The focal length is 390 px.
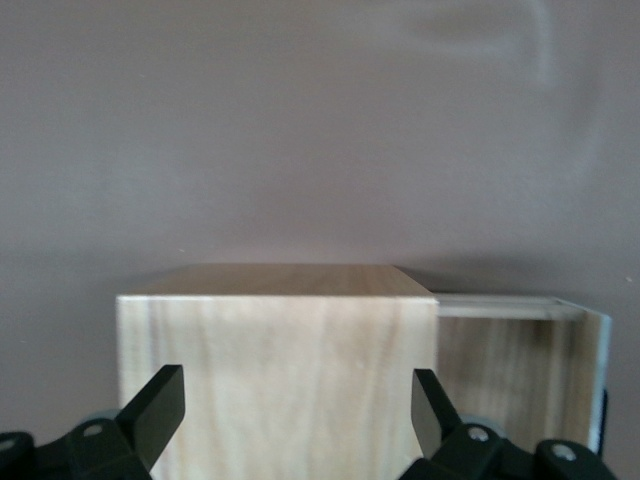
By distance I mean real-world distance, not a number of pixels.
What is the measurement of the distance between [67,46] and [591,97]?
2.252 feet

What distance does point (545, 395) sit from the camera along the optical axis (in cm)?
52.6

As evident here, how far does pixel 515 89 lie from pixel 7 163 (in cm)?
67.8

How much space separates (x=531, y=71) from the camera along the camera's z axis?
0.498 meters

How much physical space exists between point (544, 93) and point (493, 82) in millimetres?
68

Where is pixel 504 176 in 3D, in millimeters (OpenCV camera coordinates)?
(239, -89, 507)

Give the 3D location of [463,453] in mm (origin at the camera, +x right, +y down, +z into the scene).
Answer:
(36, 54, 98)

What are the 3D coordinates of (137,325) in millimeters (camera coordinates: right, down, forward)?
(-151, 66, 314)

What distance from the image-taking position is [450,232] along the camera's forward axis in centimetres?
51.3

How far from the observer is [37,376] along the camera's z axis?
0.533m

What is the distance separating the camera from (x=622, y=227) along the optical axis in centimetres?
51.0

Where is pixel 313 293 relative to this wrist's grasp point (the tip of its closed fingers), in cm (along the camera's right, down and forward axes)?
(0.2, -2.1, 15.8)

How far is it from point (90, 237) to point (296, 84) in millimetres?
343

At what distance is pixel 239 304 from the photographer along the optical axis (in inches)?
12.24

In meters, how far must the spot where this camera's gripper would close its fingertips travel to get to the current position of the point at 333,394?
0.164

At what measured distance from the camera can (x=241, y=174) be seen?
0.511m

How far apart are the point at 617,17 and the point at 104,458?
26.68 inches

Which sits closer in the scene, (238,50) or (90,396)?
(238,50)

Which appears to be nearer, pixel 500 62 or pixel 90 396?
pixel 500 62

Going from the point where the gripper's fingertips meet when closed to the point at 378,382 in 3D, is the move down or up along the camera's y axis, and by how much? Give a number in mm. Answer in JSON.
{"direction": "down", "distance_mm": 50}

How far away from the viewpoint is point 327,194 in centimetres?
51.1

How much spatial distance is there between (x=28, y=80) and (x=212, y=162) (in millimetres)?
264

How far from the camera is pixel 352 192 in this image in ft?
1.676

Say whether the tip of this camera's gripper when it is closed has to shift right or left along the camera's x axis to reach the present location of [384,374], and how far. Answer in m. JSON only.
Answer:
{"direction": "right", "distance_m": 0.060}
